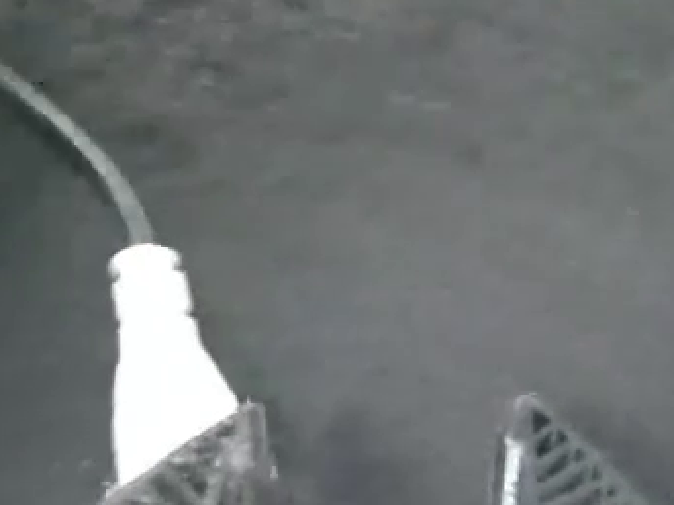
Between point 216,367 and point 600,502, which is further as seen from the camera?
point 216,367

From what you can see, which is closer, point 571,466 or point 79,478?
point 571,466

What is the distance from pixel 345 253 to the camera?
0.469 feet

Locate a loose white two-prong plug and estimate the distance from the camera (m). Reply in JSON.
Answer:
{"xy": [165, 388], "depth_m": 0.134}

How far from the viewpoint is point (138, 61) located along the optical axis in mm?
146

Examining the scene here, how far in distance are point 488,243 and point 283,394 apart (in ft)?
0.13

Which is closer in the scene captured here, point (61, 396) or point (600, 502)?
point (600, 502)

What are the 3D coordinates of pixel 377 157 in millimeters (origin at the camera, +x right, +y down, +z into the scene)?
(6, -15, 145)

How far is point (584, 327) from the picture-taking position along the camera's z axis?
14.2 centimetres

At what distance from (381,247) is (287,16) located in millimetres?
40

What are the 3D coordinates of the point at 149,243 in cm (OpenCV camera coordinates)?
(-3.0, -0.1, 14.2)

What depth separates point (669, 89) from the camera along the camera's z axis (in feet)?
0.48

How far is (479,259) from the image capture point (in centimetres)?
14.3

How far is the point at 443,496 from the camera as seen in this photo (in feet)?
0.46

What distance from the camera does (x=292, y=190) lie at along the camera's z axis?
0.14 metres

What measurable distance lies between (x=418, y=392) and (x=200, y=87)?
60 millimetres

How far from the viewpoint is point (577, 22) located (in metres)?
0.15

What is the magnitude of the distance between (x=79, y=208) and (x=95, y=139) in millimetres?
11
